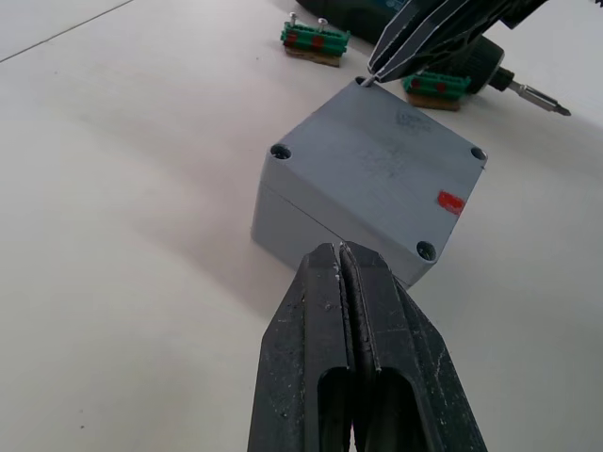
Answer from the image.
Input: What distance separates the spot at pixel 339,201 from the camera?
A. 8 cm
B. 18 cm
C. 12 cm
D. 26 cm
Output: C
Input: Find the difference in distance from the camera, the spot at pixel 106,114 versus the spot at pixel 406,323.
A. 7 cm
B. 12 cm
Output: B
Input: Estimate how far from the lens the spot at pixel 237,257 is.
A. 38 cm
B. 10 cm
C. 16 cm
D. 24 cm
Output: C
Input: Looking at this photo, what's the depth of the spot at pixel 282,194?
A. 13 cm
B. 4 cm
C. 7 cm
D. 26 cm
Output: A
